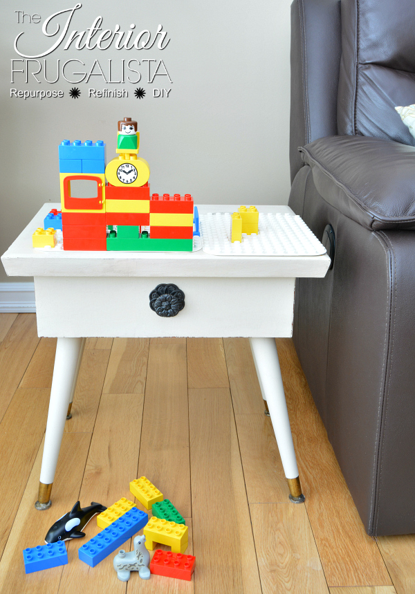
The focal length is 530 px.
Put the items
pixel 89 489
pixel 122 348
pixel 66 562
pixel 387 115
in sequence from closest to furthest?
pixel 66 562 → pixel 89 489 → pixel 387 115 → pixel 122 348

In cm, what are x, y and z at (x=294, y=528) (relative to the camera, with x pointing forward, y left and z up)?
(85, -14, -37)

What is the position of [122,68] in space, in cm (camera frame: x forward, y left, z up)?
(145, 23, 62)

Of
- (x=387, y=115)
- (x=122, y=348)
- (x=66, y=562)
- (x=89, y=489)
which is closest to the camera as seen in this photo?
(x=66, y=562)

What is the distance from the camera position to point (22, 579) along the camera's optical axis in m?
0.75

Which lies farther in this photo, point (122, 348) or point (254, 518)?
point (122, 348)

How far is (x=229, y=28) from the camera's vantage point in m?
1.43

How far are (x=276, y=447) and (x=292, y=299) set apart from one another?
0.39 m

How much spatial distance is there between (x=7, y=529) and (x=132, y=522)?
20 centimetres

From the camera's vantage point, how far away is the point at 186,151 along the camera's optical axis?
153cm

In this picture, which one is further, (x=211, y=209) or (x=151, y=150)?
(x=151, y=150)

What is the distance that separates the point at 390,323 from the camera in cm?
69

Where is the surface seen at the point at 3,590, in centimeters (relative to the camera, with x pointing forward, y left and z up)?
(73, 28, -40)

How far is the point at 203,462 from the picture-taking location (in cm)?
100

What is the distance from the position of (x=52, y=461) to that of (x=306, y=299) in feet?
2.00

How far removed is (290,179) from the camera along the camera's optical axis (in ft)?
4.86

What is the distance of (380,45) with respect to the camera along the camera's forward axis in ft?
3.87

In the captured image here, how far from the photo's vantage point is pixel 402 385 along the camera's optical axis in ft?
2.34

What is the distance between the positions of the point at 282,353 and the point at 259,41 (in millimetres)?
841

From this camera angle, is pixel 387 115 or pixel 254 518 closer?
pixel 254 518

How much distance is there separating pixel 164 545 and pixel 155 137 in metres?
1.09

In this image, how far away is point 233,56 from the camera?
4.77ft

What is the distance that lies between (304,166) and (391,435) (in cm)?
72
